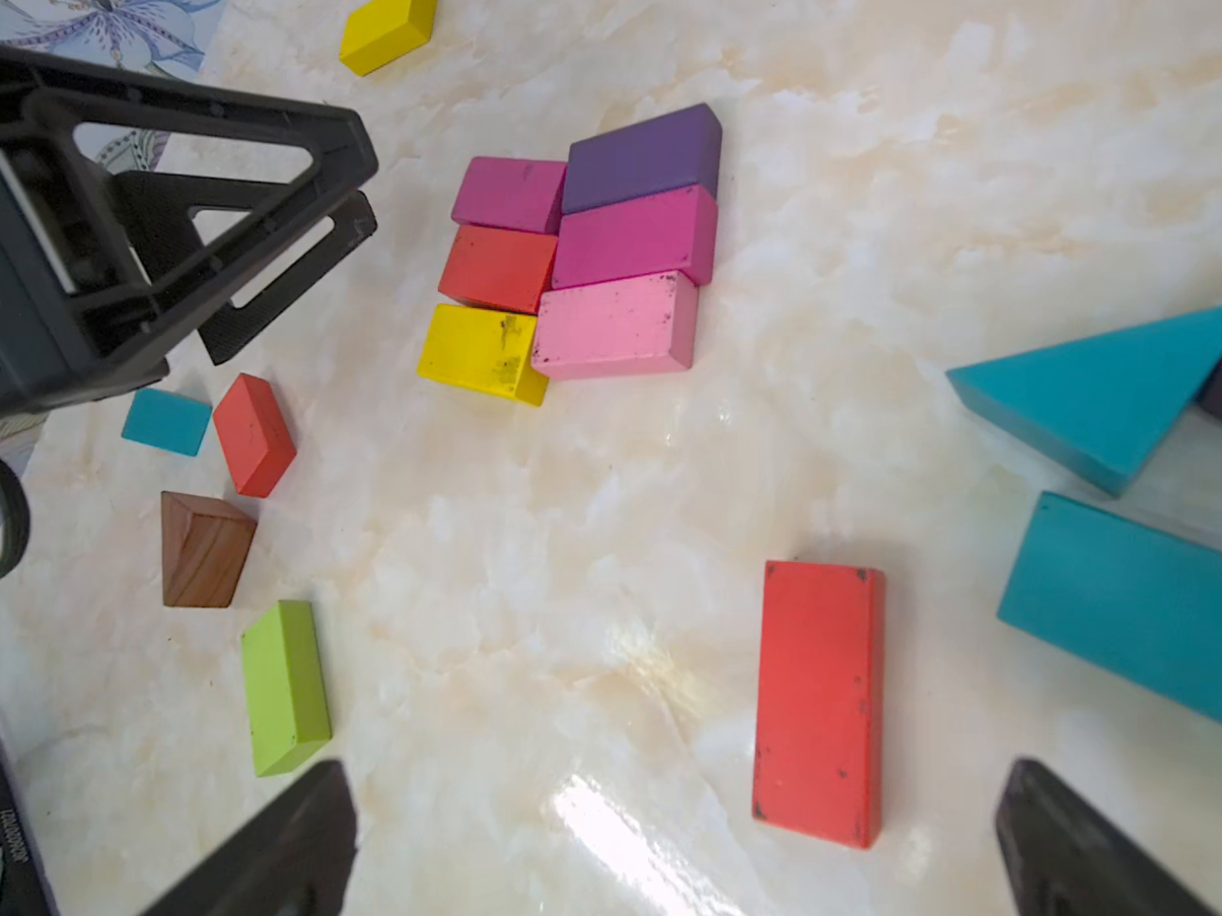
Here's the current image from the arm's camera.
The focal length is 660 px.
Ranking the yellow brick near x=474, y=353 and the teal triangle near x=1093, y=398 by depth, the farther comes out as the yellow brick.
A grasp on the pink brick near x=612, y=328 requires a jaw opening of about 3.2 cm.
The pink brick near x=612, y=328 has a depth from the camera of 22.9 cm.
